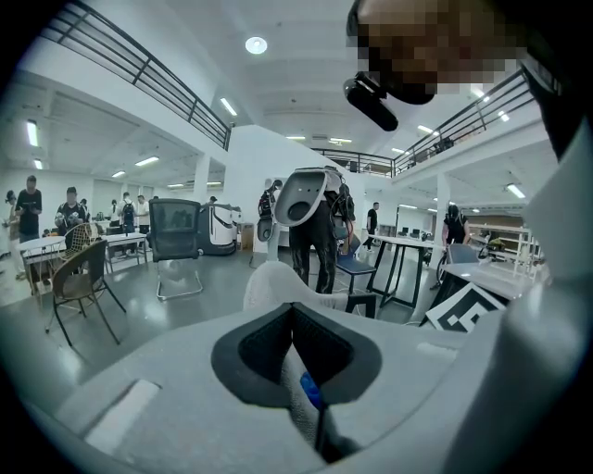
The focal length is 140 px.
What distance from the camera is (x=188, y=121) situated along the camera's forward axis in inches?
86.39

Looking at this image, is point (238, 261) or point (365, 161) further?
point (365, 161)

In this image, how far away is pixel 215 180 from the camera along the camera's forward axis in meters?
5.612

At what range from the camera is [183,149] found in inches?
114.54

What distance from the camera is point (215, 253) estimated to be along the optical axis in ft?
8.781

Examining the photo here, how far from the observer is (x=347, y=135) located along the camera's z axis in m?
6.323

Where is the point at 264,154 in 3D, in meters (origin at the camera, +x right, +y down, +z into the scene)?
(-0.861, -2.301, 3.608)

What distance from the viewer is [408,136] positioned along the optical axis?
4.890m

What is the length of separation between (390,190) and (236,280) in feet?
19.172

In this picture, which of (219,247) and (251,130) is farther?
(251,130)

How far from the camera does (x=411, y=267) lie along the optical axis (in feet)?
8.824

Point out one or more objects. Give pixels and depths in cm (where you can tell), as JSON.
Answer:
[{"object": "office chair", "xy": [175, 245], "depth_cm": 117.5}, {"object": "blue cloth", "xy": [310, 390]}]

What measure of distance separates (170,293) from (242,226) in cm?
235.8

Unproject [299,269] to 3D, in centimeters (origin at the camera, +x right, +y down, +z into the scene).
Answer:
(4.4, 31.7, 123.7)

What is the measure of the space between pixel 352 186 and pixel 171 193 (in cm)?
867.8

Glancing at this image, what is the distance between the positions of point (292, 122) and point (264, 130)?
3.730 m

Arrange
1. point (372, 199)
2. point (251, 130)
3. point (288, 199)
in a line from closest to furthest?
1. point (288, 199)
2. point (251, 130)
3. point (372, 199)

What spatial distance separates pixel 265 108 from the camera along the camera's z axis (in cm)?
517.8
